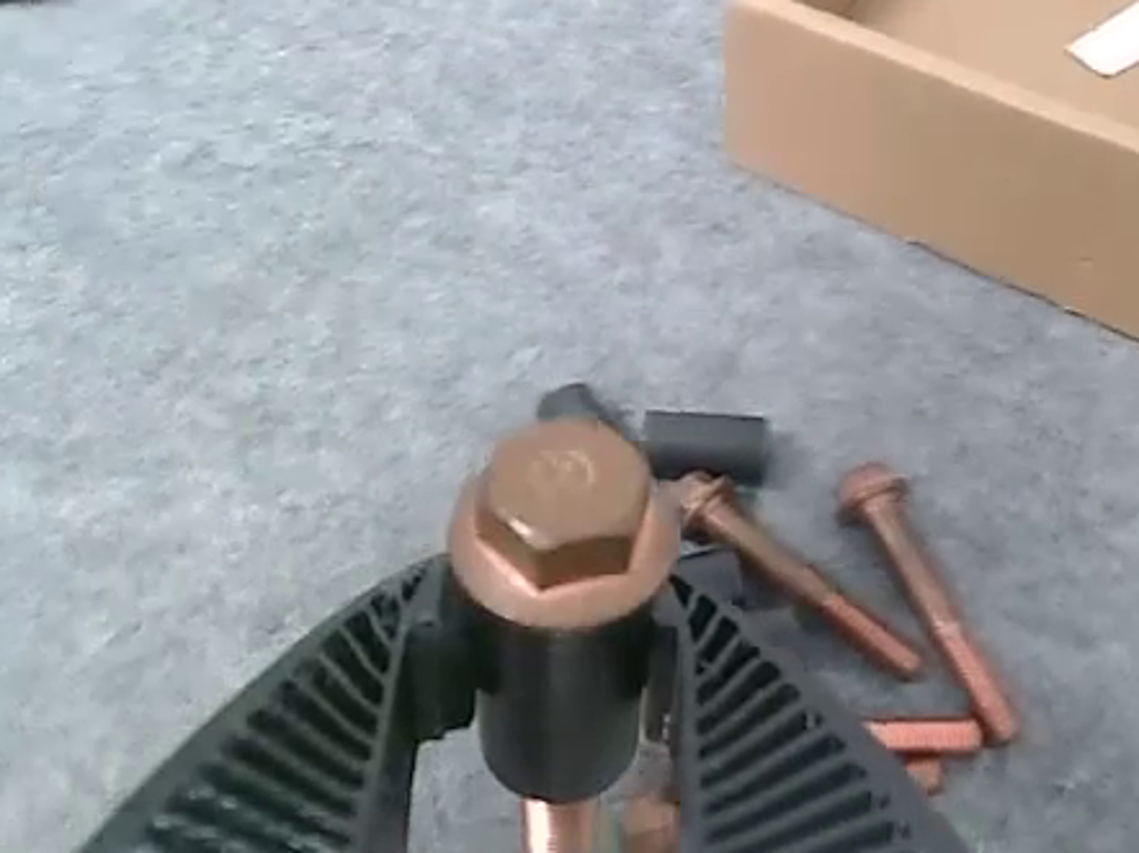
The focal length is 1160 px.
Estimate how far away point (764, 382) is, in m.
0.335
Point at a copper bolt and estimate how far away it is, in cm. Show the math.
Position in the image: (709, 508)
Edge pixels: (679, 483), (920, 659)
Apparent size = sqrt((920 - 679)^2 + (659 - 483)^2) = 298 px
True size ≈ 7.4 cm
Depth = focal length * true size / apparent size = 1160 * 7.4 / 298 = 28.8 cm
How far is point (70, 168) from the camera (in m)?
0.406
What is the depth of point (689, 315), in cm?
35.0
